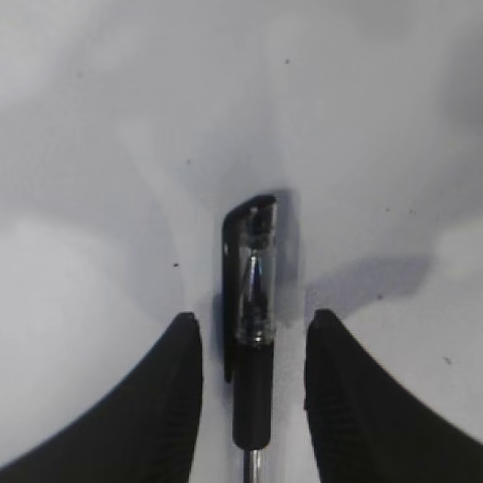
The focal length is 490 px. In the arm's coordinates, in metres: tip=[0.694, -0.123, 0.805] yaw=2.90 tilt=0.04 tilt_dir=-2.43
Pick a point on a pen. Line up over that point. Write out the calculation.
Pen: at (251, 223)
Spot straight below the gripper: (251, 323)
Gap right in the image: about 0.000 m
Gap up in the image: about 0.026 m
Image right, in the arm's axes = (cos(yaw), sin(yaw)) = (cos(2.90), sin(2.90)) = (-0.971, 0.239)
Image up, in the arm's axes = (-sin(yaw), cos(yaw)) = (-0.239, -0.971)
Move = gap right * image right + gap up * image up = 0.000 * (-0.971, 0.239) + 0.026 * (-0.239, -0.971) = (-0.006, -0.025) m
New position = tip + move = (0.694, -0.123) + (-0.006, -0.025) = (0.688, -0.148) m
Distance to move = sqrt((-0.006)^2 + (-0.025)^2) = 0.026 m
Lined up to begin with (within 0.02 m)? 0.026 >= 0.02, so no
